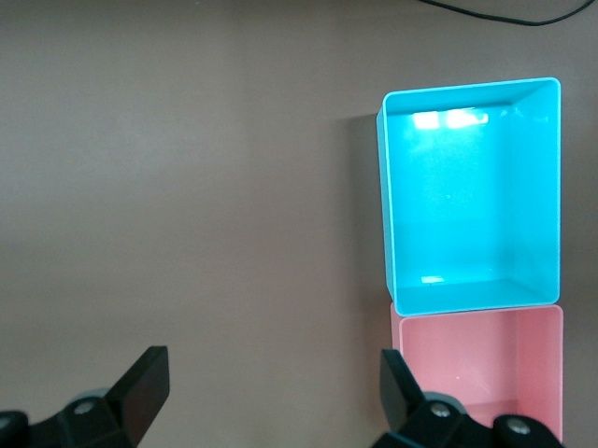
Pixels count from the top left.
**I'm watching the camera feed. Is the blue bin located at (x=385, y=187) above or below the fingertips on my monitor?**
Above

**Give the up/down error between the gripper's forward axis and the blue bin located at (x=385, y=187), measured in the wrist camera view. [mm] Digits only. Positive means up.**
73

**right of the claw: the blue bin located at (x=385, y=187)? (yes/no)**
Yes

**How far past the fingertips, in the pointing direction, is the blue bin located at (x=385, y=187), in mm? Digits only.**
395

